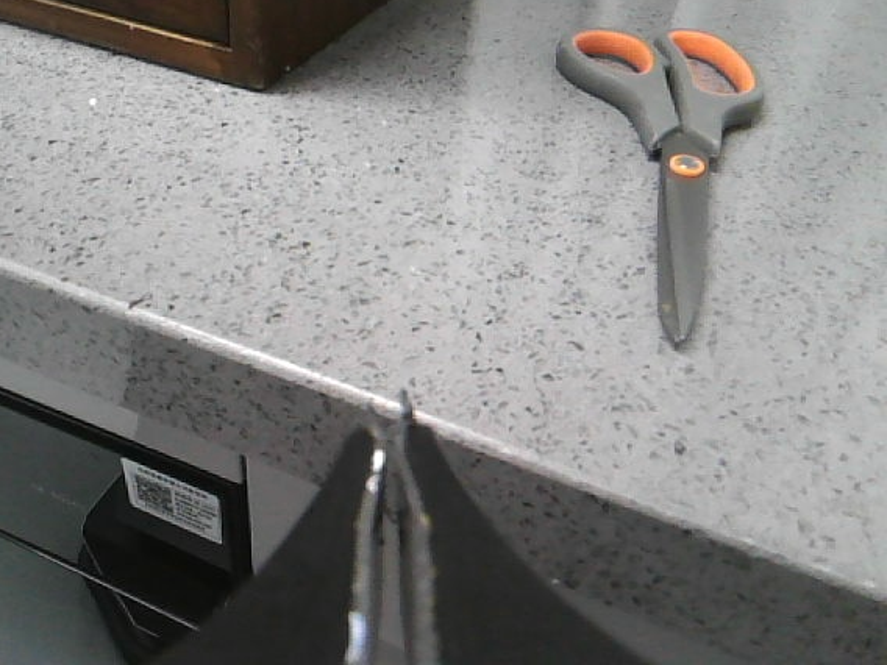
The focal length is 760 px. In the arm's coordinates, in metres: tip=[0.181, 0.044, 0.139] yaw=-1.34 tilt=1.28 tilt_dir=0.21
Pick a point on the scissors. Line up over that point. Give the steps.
Scissors: pixel (680, 150)
Going straight down, the gripper lands at: (384, 616)
Offset right in the image ≈ 0.104 m
Offset up in the image ≈ 0.164 m
Image right, in the arm's axes = (cos(yaw), sin(yaw)) = (cos(-1.34), sin(-1.34)) = (0.229, -0.973)
Image up, in the arm's axes = (-sin(yaw), cos(yaw)) = (0.973, 0.229)
Move = offset right × image right + offset up × image up = 0.104 × (0.229, -0.973) + 0.164 × (0.973, 0.229) = (0.183, -0.064) m
Target = tip + move = (0.181, 0.044) + (0.183, -0.064) = (0.364, -0.020) m
Distance to move = √(0.183² + (-0.064)²) = 0.194 m
Lined up already (within 0.02 m)? 0.194 ≥ 0.02, so no
